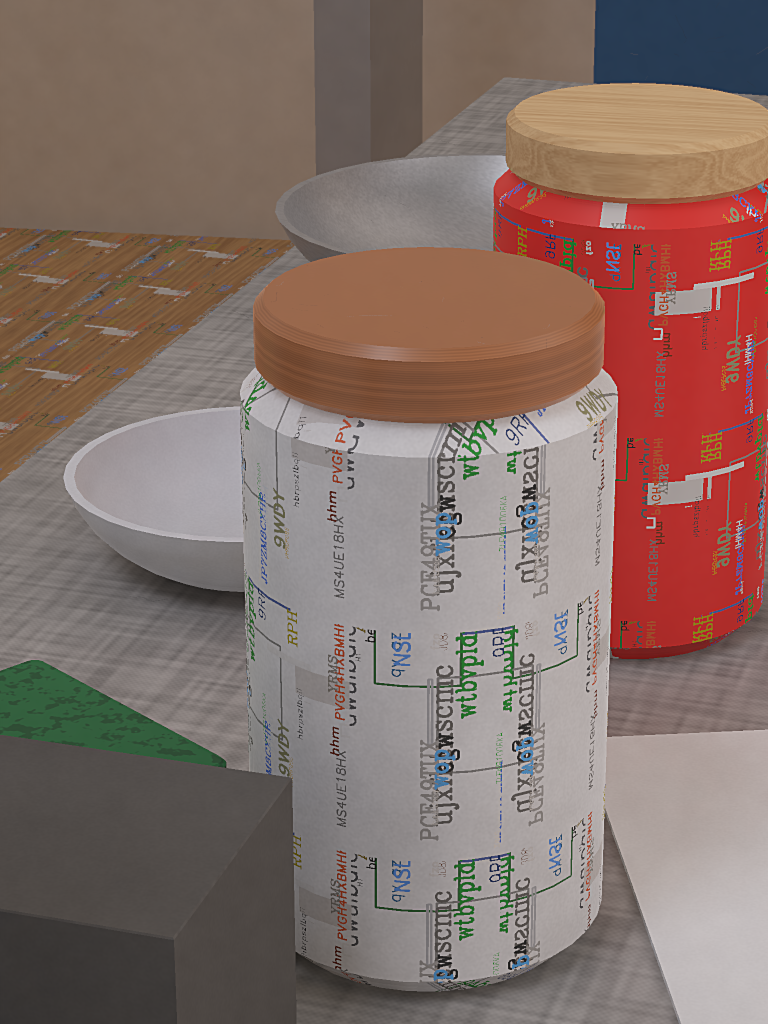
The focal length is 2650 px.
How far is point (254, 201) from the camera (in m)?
4.159
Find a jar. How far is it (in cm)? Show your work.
Pixel: (673, 332)
Edge pixels: (630, 83), (630, 658)
Size in the image = 658 − 83 = 575 px
Real size ≈ 15.1 cm
Distance from the camera = focal length × real size ÷ size in the image = 2650 × 15.1 ÷ 575 = 69.6 cm
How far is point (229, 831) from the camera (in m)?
0.488
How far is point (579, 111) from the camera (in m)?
0.676
